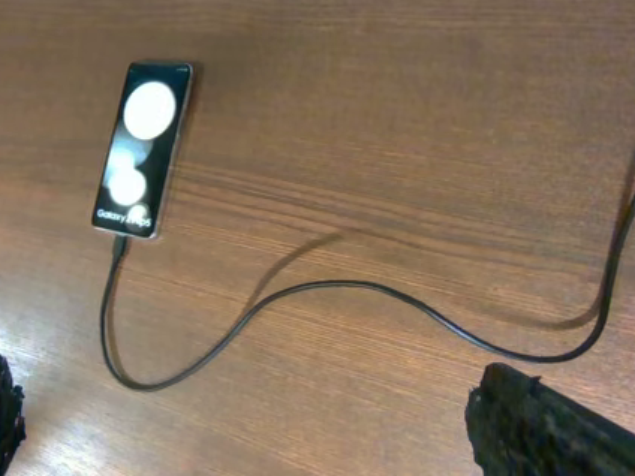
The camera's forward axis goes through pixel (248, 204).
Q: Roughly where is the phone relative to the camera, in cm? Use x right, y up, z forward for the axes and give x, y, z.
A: -8.8, 10.2, 45.8
